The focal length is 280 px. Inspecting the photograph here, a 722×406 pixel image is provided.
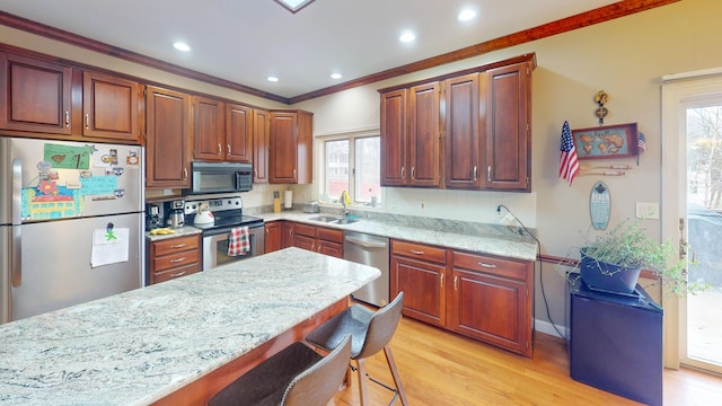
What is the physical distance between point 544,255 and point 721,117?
154 centimetres

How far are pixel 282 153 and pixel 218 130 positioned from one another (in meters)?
0.93

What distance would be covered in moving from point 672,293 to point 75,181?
4671mm

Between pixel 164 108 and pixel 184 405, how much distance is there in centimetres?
305

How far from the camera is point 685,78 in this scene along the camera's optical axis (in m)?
2.05

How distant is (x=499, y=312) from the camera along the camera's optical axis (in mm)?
2367

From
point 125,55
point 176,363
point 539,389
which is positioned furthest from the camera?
point 125,55

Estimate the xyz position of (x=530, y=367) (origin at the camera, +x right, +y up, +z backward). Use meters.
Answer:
(1.32, -1.27, -2.21)

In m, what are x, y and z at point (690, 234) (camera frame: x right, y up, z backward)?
(2.50, -0.24, -2.16)

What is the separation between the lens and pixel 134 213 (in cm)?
259

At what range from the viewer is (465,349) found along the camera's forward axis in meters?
2.45

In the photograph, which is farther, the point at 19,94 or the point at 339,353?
the point at 19,94

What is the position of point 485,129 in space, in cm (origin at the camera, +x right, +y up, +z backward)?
(114, 68, -261)

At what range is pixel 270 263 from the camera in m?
1.86

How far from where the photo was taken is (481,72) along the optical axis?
2.61 meters

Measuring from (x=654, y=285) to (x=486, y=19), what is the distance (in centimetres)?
252

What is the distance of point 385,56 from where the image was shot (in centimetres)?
313

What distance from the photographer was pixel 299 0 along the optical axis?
2061mm

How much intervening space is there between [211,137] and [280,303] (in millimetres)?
2941

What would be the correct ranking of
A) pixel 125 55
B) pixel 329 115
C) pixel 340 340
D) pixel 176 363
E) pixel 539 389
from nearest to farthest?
pixel 176 363
pixel 340 340
pixel 539 389
pixel 125 55
pixel 329 115

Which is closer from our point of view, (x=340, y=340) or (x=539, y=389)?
(x=340, y=340)

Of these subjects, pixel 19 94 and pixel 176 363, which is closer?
pixel 176 363

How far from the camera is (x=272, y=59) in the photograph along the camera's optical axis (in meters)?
3.19
